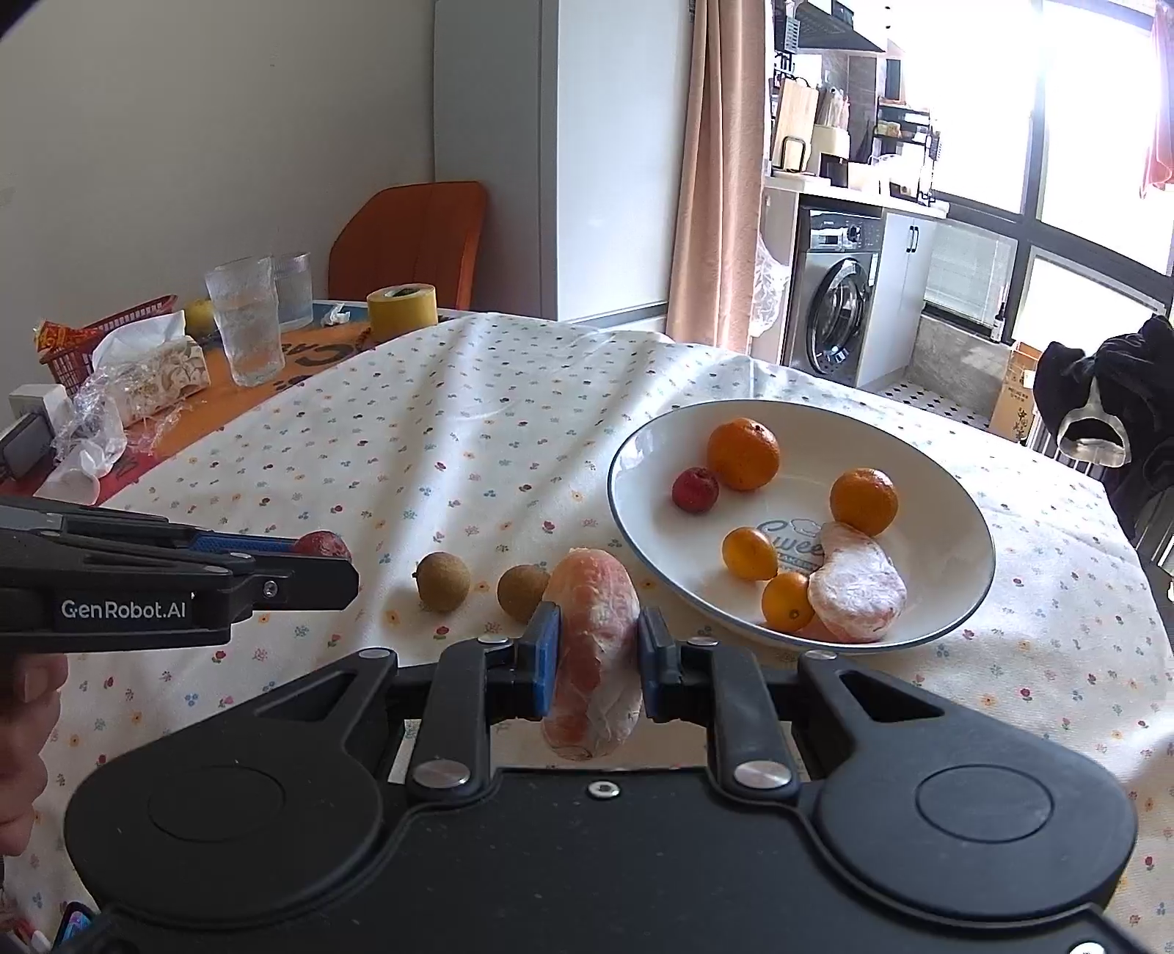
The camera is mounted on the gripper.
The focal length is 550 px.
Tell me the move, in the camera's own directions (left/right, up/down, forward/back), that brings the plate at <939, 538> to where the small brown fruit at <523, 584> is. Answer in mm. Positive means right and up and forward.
[-221, -14, -25]
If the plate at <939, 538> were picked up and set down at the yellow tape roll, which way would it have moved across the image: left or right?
left
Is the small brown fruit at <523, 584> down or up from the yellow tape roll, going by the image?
down
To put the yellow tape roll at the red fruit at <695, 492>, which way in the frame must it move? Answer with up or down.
down
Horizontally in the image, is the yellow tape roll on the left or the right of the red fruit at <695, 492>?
left
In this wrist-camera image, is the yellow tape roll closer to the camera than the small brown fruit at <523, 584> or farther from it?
farther
